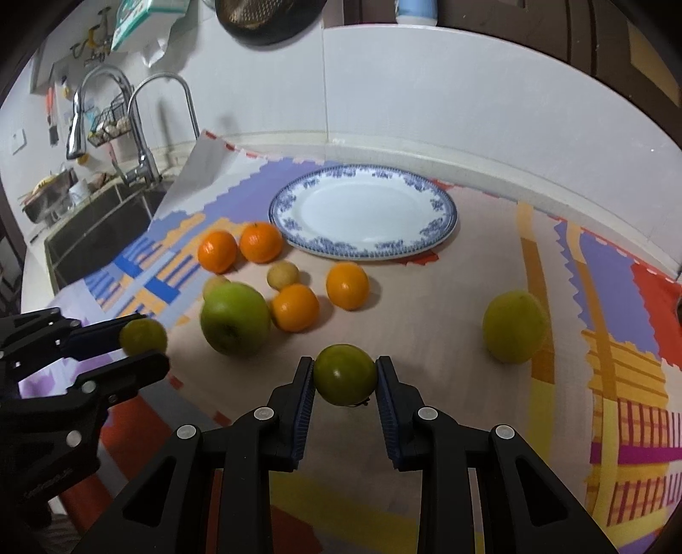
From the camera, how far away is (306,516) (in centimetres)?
10.2

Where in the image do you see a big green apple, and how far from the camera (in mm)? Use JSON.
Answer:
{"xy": [235, 318], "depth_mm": 148}

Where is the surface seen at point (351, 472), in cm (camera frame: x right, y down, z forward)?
(0.4, 9.9, 12.1)

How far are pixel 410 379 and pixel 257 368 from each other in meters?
0.102

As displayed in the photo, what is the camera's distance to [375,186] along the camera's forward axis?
0.337m

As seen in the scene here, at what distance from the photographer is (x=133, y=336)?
0.098m

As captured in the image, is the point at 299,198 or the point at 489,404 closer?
the point at 489,404

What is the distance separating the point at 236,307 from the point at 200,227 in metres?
0.214

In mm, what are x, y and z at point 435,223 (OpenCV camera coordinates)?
(97, -74, 261)

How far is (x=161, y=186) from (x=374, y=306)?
2.050 feet

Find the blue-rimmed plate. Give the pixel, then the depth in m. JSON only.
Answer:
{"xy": [443, 222], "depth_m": 0.260}

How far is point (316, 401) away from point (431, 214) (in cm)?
23.2

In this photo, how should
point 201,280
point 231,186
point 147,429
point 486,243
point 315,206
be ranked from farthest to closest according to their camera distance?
1. point 231,186
2. point 315,206
3. point 486,243
4. point 201,280
5. point 147,429

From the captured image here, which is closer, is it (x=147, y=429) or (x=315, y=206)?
(x=147, y=429)

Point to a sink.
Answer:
(107, 230)

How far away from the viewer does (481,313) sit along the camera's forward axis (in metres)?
0.193

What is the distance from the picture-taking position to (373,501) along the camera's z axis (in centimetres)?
10.8

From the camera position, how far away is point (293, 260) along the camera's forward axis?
0.240 metres

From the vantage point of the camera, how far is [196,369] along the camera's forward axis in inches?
6.49

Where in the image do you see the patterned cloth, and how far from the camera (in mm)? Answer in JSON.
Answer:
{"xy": [448, 298], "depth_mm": 204}

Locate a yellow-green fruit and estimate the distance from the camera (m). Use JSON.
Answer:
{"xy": [516, 326], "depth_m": 0.138}

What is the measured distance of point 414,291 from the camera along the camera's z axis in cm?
21.1
